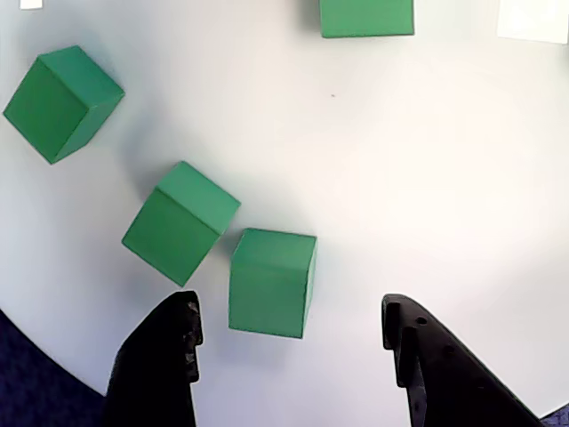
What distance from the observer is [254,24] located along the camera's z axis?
13.6cm

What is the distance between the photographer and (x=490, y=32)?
12.9 centimetres

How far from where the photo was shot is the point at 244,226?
156mm

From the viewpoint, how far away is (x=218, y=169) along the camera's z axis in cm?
15.1

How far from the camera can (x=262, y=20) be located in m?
0.136

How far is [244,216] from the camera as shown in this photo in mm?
155

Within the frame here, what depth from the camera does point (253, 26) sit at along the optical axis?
0.447 ft

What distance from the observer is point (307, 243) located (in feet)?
0.487
